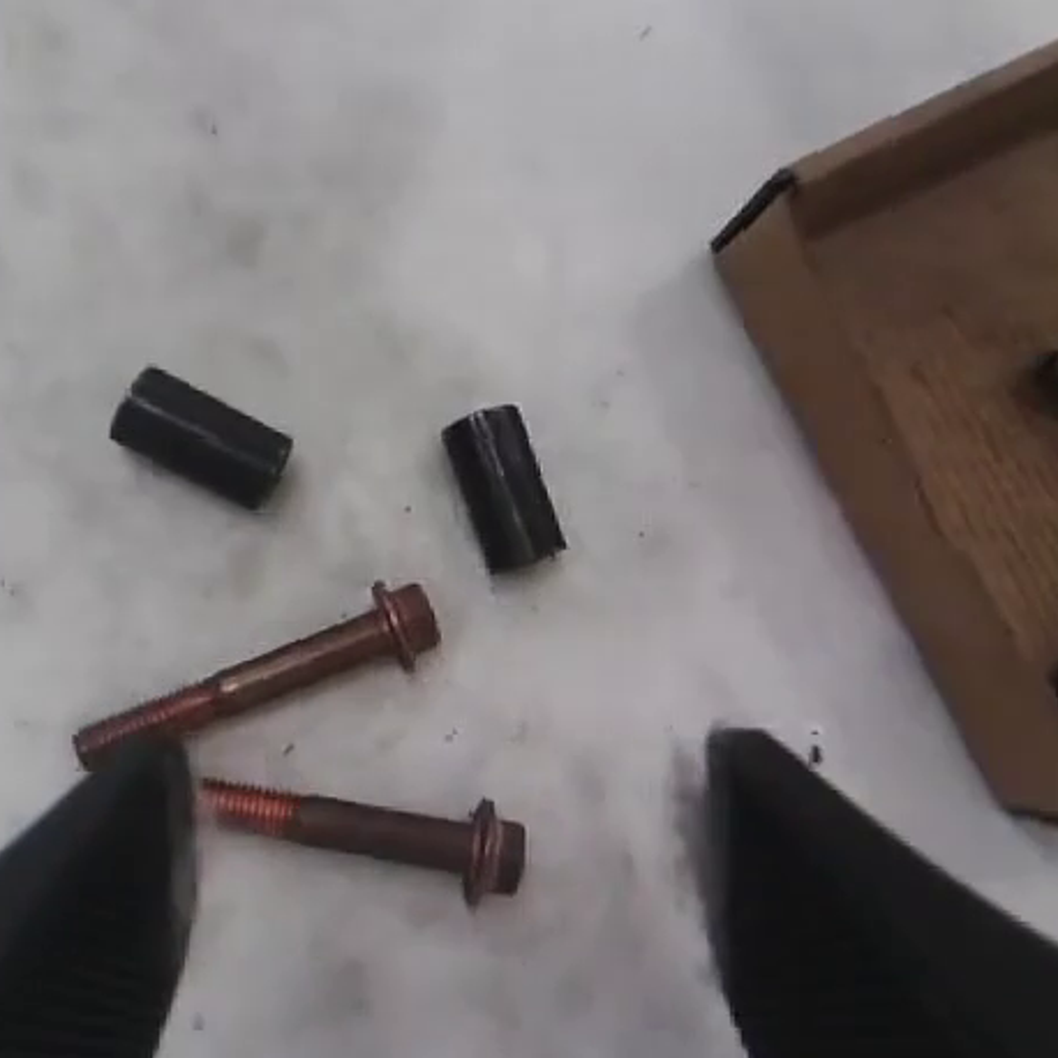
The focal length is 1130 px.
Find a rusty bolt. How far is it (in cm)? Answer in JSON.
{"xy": [398, 629], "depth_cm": 23.1}
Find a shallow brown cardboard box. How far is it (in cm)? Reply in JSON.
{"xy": [1006, 225], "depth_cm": 29.4}
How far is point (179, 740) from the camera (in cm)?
22.8
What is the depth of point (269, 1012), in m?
0.225
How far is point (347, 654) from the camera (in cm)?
23.3
